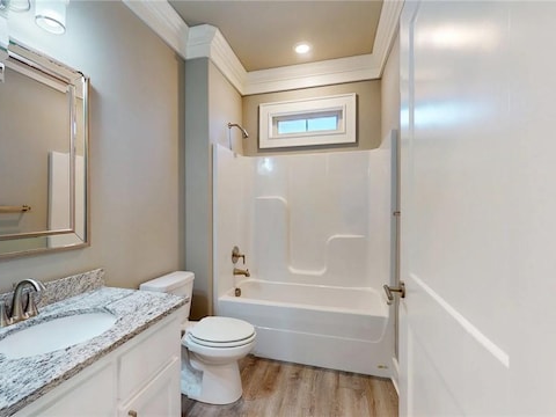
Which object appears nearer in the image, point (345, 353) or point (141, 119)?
point (141, 119)

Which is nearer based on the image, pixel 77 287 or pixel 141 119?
pixel 77 287

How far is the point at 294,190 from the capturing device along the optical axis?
306cm

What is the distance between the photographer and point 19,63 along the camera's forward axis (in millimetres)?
1154

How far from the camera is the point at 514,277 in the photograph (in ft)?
1.59

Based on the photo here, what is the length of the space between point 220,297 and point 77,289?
3.98 ft

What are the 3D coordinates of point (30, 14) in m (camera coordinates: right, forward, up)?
(-1.03, 1.18, 0.80)

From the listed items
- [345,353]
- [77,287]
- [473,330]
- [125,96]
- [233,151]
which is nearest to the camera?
[473,330]

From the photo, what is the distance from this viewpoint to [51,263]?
130cm

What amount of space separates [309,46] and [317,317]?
2.22 m

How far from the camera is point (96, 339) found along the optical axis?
36.7 inches

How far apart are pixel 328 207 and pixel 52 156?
2.26 metres

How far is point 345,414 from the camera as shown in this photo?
5.92 feet

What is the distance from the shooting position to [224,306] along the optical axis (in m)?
2.42

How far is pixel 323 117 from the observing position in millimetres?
3112

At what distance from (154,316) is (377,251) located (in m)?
2.18

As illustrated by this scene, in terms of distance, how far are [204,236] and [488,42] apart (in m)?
2.10

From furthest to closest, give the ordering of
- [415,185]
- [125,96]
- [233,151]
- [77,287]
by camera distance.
[233,151] > [125,96] > [77,287] > [415,185]

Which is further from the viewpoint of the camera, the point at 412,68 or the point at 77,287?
the point at 77,287

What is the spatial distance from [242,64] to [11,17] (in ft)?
6.54

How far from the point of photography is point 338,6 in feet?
6.85

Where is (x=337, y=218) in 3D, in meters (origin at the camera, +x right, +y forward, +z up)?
(0.57, 2.95, -0.10)

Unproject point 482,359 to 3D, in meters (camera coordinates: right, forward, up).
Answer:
(0.37, 0.58, -0.28)
